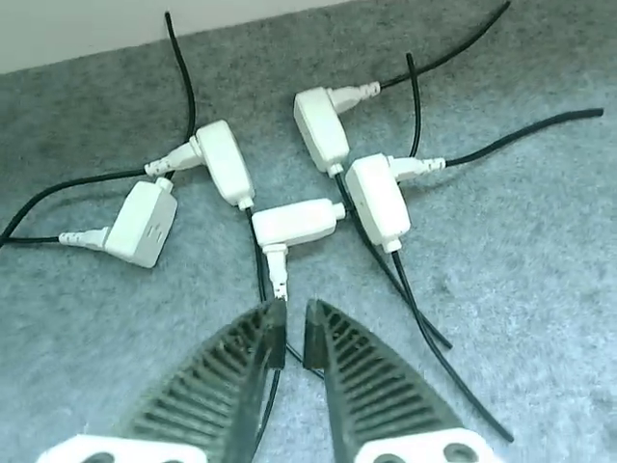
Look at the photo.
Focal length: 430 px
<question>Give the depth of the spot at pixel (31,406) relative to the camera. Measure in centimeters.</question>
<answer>26.7 centimetres</answer>
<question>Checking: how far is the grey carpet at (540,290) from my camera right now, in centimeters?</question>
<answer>27.4 centimetres</answer>
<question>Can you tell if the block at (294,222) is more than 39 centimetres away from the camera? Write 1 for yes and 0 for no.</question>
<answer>0</answer>
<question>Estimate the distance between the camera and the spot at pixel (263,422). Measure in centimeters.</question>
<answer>25.8 centimetres</answer>
